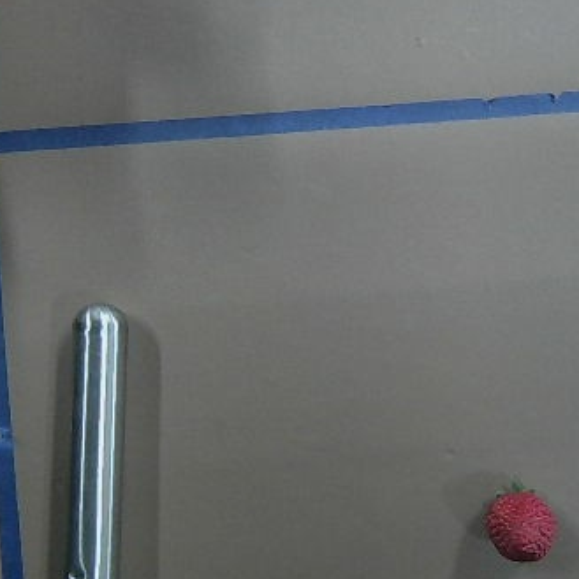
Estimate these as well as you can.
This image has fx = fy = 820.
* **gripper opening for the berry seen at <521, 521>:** 3.1 cm.
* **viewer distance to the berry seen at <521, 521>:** 35.3 cm.
